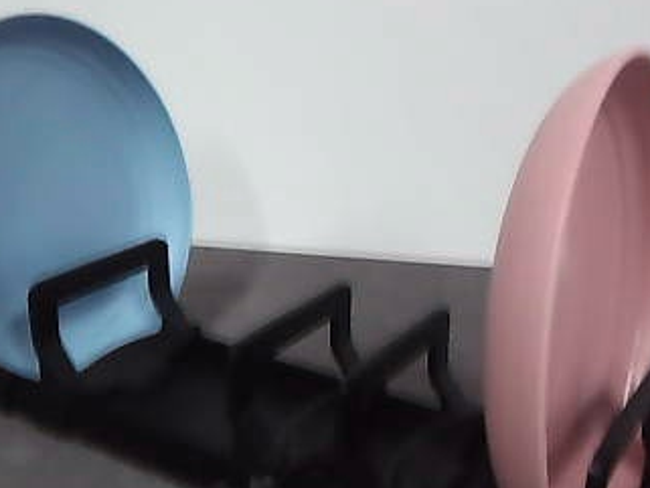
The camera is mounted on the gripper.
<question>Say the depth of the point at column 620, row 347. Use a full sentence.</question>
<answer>From where the picture was taken, the point at column 620, row 347 is about 43.7cm away.</answer>
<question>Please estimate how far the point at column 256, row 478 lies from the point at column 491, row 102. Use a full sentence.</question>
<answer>The distance of the point at column 256, row 478 from the point at column 491, row 102 is about 41.1cm.</answer>
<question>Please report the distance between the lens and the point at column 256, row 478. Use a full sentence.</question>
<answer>The point at column 256, row 478 appears at a camera distance of 39.3cm.</answer>
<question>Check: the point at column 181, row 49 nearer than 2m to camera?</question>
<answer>yes</answer>
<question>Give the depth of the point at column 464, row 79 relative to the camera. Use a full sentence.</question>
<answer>Seen from the camera, the point at column 464, row 79 lies at a depth of 71.0cm.</answer>
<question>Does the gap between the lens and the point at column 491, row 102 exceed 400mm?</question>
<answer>yes</answer>
